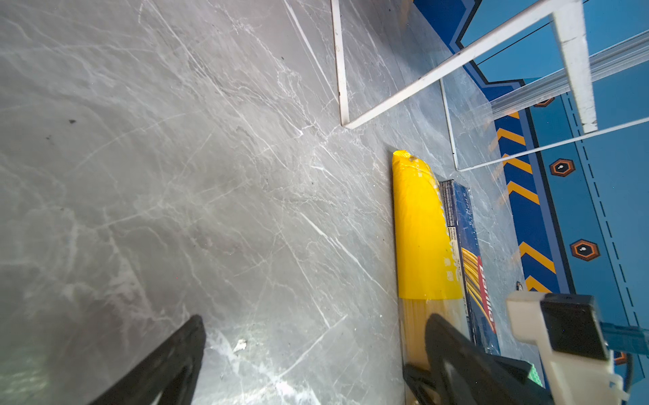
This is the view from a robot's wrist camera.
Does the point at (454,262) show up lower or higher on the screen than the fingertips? The point at (454,262) is higher in the 2D image.
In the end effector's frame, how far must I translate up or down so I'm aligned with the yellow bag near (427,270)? The gripper should go 79 millimetres down.
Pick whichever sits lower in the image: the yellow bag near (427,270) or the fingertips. In the image, the fingertips appear lower than the yellow bag near (427,270).
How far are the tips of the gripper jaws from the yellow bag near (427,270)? About 182 millimetres from the yellow bag near (427,270).
